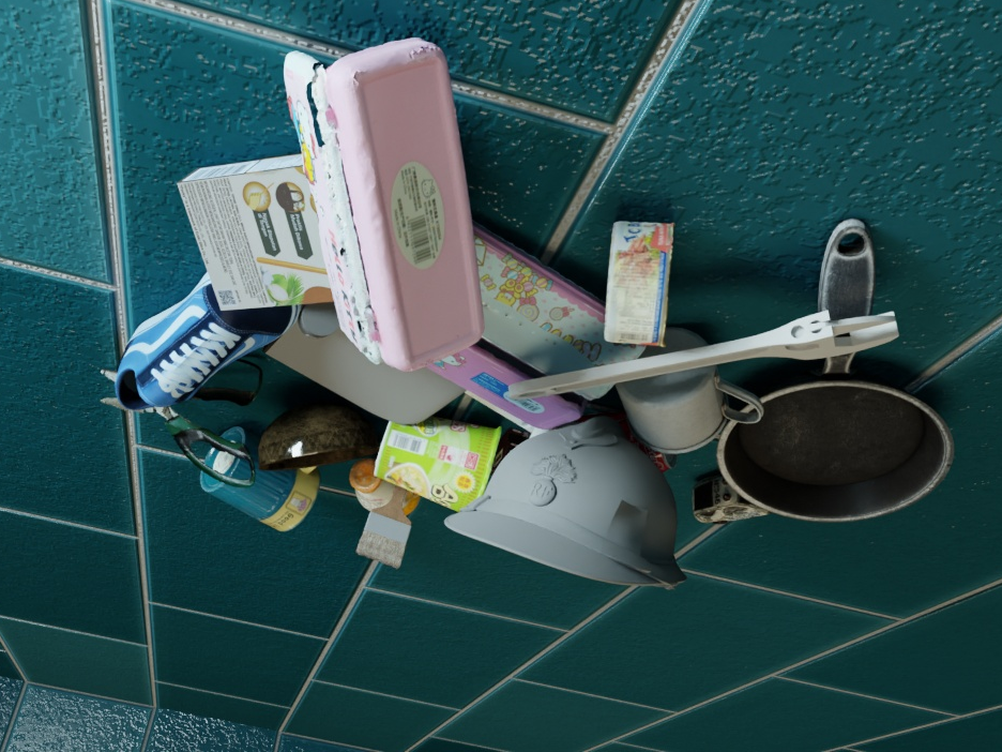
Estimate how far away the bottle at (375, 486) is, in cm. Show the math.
Edges: (351, 466), (411, 514)
Physical size ~ 8.1 cm
Apparent size = sqrt((411 - 351)**2 + (514 - 466)**2) = 77 px
Focal length ~ 980 px
Depth = focal length * physical size / apparent size = 980 * 8.1 / 77 = 103.1 cm
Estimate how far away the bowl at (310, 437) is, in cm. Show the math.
Edges: (257, 453), (377, 436)
Physical size ~ 12.1 cm
Apparent size = sqrt((377 - 257)**2 + (453 - 436)**2) = 121 px
Depth = focal length * physical size / apparent size = 980 * 12.1 / 121 = 98.0 cm
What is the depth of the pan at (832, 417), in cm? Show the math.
Edges: (849, 218), (849, 521)
Physical size ~ 24.4 cm
Apparent size = 521 - 218 = 303 px
Depth = focal length * physical size / apparent size = 980 * 24.4 / 303 = 78.9 cm
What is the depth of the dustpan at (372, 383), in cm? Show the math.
Edges: (292, 325), (441, 410)
Physical size ~ 15.5 cm
Apparent size = sqrt((441 - 292)**2 + (410 - 325)**2) = 172 px
Depth = focal length * physical size / apparent size = 980 * 15.5 / 172 = 88.3 cm
